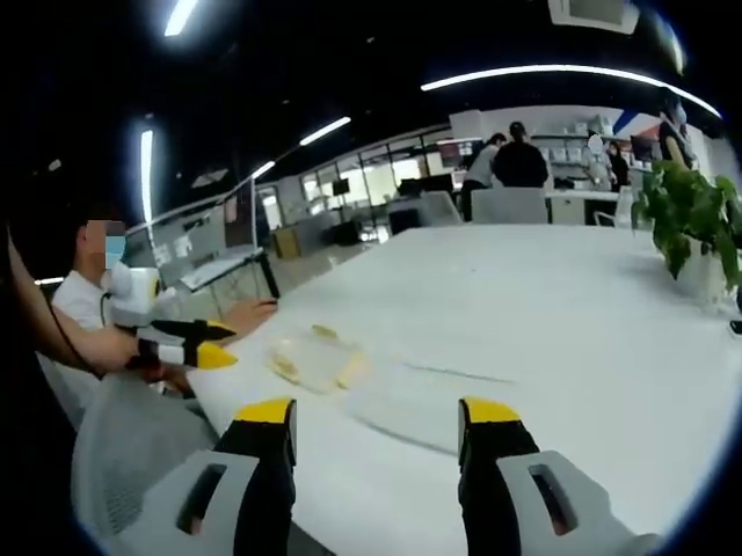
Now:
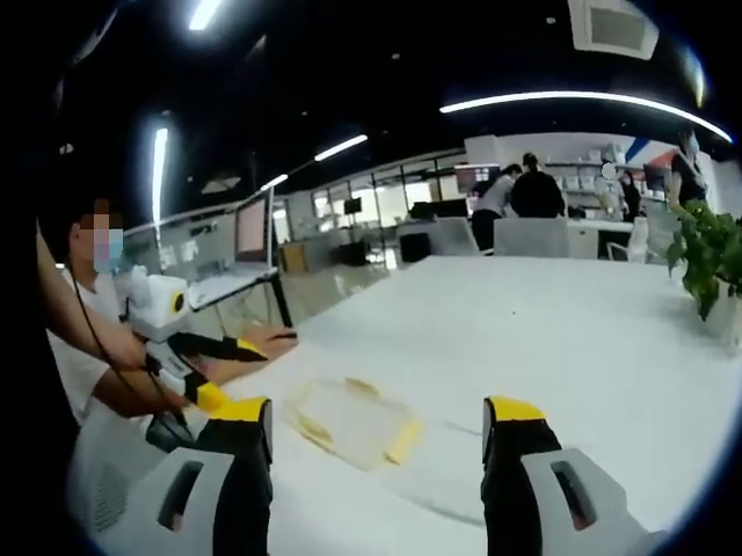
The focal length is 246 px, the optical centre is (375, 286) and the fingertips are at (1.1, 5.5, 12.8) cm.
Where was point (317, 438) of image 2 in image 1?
[285, 374]
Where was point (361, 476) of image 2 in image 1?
[316, 400]
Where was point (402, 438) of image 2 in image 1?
[350, 368]
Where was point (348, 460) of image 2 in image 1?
[309, 388]
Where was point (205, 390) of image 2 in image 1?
[204, 349]
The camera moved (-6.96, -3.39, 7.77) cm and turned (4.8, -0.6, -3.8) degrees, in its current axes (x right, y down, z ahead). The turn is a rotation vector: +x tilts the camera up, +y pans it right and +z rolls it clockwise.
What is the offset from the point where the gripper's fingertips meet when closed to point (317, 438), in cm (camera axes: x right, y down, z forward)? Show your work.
Same point in image 1: (285, 374)
Lens distortion: too large to triangulate
Depth ≈ 25.5 cm
Right of the camera ≈ -7.2 cm
Down from the camera ≈ 18.8 cm
Offset = (right, down, depth) - fingertips = (-7.2, 18.8, 25.5) - (1.1, 5.5, 12.8) = (-8.3, 13.3, 12.7) cm
Is that point where the fingertips would close? no
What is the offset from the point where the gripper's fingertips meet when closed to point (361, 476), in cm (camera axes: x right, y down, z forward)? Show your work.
Same point in image 1: (316, 400)
Lens distortion: too large to triangulate
Depth ≈ 20.3 cm
Right of the camera ≈ -1.5 cm
Down from the camera ≈ 20.3 cm
Offset = (right, down, depth) - fingertips = (-1.5, 20.3, 20.3) - (1.1, 5.5, 12.8) = (-2.6, 14.8, 7.5) cm
Is that point where the fingertips would close? no
